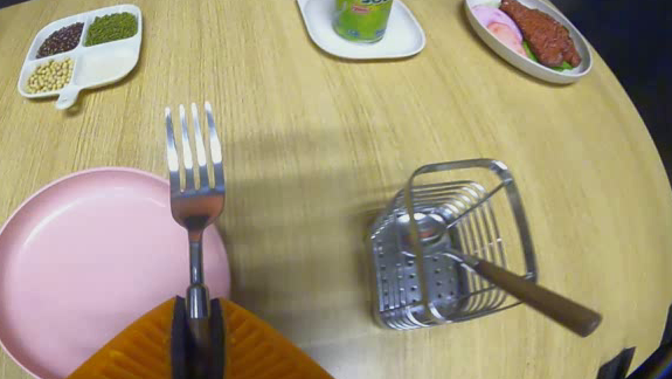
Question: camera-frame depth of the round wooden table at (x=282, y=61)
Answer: 38.0 cm

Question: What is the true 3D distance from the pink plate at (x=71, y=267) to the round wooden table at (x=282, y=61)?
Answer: 30.7 cm

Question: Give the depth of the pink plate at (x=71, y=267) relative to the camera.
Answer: 24.5 cm

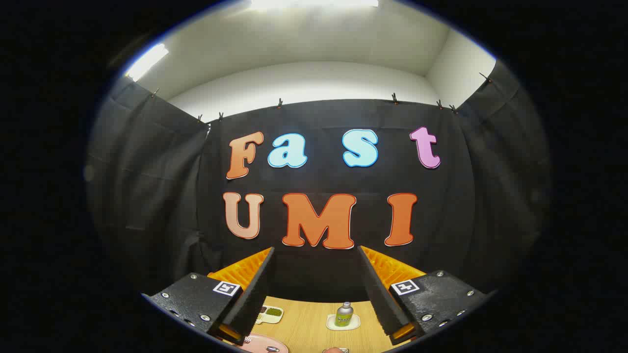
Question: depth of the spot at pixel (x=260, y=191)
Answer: 83.9 cm

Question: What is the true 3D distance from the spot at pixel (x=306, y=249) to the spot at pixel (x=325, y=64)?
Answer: 166.5 cm

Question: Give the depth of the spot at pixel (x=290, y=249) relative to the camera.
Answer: 75.4 cm

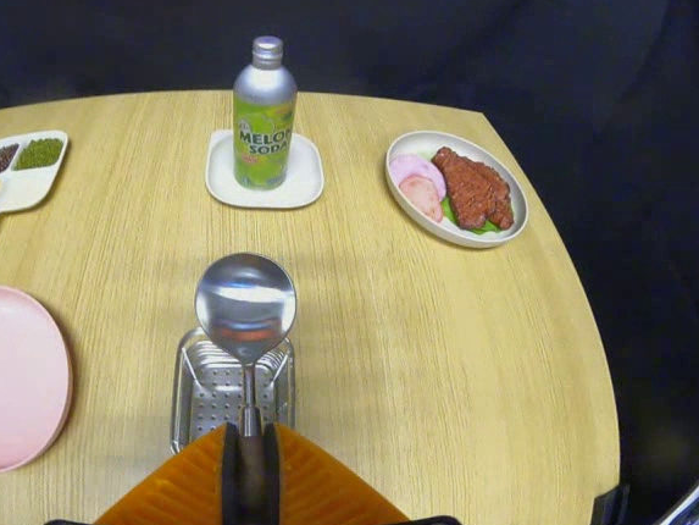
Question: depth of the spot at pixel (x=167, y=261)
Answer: 36.5 cm

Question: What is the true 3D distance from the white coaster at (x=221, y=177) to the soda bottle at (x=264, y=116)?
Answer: 12.8 cm

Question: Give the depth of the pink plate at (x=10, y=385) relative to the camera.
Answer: 24.4 cm

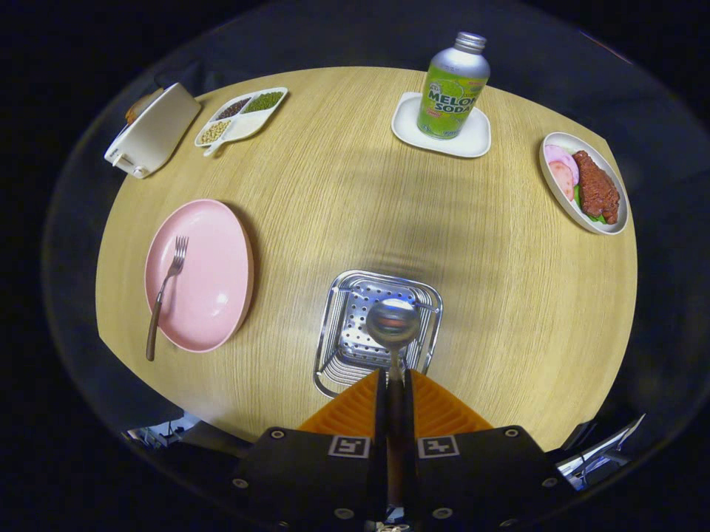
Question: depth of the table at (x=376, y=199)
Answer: 26.9 cm

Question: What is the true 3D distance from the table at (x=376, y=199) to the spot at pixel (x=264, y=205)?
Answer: 14.1 cm

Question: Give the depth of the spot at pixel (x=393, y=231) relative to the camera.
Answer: 26.2 cm

